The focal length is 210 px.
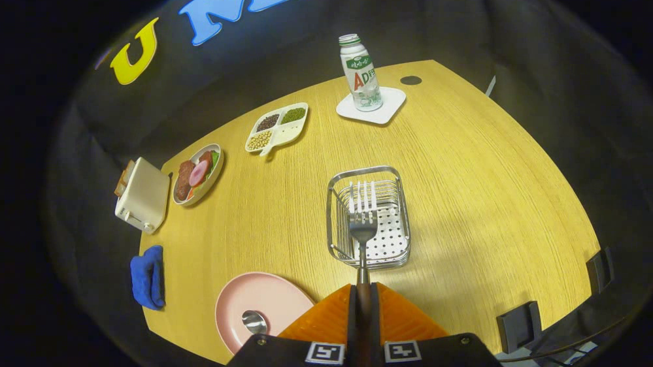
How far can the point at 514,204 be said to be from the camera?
203mm

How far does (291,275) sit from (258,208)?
0.151 metres

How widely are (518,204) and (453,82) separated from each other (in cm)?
42.3

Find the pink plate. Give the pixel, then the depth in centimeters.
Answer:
(268, 296), 24.0 centimeters

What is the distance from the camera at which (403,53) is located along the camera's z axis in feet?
1.751

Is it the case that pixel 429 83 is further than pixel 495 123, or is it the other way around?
pixel 429 83

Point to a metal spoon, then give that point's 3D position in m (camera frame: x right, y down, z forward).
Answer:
(254, 320), at (-0.109, 0.205, 0.221)

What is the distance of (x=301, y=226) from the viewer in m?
0.302

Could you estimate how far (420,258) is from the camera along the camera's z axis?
213 mm

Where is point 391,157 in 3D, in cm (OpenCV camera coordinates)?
(10.3, -5.0, 33.1)

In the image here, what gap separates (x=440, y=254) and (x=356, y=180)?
0.173 metres

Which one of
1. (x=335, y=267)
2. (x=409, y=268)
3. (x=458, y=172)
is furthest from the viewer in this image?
(x=458, y=172)

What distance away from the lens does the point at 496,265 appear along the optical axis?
0.169m

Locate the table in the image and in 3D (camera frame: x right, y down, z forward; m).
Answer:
(478, 174), at (0.217, -0.020, 0.254)

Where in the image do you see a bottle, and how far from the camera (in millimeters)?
[360,74], 357 millimeters

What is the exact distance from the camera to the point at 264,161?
44.3 centimetres

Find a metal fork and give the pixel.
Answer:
(362,217)

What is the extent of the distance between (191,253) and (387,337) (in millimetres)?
431

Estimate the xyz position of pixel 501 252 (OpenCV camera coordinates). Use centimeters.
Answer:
(20.1, 8.9, 17.5)

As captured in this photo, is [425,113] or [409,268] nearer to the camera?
[409,268]

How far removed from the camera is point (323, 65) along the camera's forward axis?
0.568 metres

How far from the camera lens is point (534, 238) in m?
0.163

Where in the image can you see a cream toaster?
[141,195]
